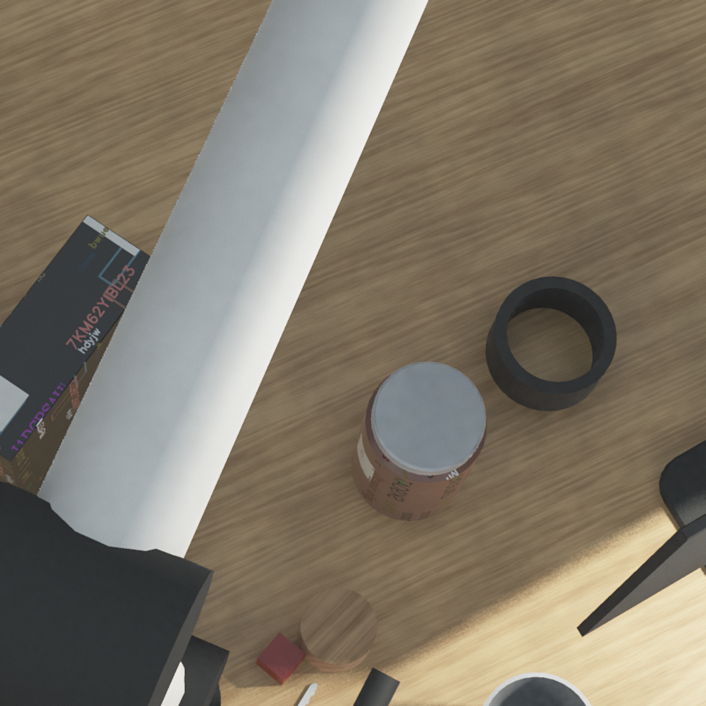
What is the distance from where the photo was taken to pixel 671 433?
5.419ft

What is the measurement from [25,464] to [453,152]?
0.484 meters

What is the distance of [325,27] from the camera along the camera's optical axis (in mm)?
1017

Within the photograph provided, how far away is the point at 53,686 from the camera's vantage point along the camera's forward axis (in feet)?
2.897

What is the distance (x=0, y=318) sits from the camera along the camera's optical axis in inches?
64.31

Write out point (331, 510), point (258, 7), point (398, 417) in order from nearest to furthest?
point (398, 417) < point (331, 510) < point (258, 7)

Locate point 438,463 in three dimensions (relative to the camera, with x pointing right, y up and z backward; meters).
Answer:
(0.060, -0.078, -1.476)

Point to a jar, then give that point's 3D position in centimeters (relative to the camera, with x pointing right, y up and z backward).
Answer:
[418, 440], at (4.6, -6.2, -147.9)

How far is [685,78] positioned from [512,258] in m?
0.221

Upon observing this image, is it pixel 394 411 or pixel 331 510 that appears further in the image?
pixel 331 510

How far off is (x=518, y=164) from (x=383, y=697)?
0.484m

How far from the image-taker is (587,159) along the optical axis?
1.716m

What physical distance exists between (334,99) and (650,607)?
71.9 cm

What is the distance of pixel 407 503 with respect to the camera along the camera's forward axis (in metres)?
1.554

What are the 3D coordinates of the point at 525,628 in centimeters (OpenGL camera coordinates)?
(13.1, -20.9, -159.5)

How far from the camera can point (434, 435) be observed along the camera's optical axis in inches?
58.33

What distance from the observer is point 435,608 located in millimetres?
1593

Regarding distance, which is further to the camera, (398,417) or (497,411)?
(497,411)
